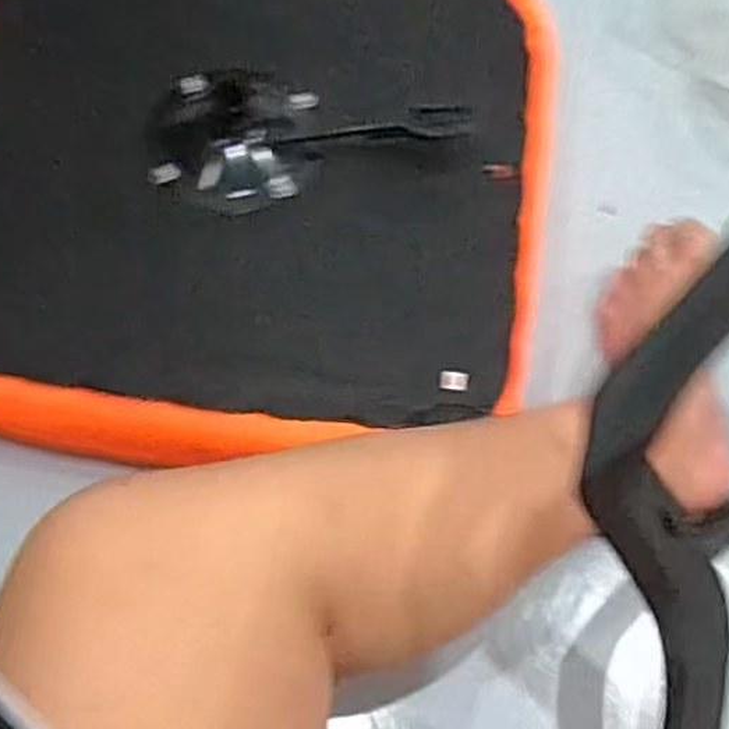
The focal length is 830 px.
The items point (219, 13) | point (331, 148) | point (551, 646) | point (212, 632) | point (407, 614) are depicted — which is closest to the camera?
point (212, 632)

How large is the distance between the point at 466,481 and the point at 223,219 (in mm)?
309

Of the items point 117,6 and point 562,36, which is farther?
point 562,36

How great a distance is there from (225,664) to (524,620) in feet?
0.89

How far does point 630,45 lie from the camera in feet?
2.64

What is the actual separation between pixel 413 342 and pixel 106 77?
1.029ft

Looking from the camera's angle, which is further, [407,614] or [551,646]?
[551,646]

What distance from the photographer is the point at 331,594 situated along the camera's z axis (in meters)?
0.36

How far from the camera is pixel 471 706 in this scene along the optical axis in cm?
51.1

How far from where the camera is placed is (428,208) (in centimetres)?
59.9

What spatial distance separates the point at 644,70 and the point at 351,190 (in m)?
0.33

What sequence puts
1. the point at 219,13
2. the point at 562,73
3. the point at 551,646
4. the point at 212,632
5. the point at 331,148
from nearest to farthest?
the point at 212,632
the point at 551,646
the point at 331,148
the point at 219,13
the point at 562,73

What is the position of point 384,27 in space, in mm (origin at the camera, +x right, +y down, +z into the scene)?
(12, -256, 721)

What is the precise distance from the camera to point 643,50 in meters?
0.80

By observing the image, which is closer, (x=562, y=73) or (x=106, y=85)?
(x=106, y=85)

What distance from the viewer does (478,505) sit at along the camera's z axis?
1.398ft

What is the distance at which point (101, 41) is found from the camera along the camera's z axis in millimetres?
675

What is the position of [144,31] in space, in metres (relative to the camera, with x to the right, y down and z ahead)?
(-0.171, -0.247, 0.690)

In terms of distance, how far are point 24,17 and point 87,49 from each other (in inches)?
2.08

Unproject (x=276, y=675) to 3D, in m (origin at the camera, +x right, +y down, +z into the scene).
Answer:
(-0.037, 0.130, 0.329)

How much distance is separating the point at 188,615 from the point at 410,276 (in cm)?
33.2

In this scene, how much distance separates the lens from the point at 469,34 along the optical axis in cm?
71.7

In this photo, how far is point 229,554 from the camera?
33.5 centimetres
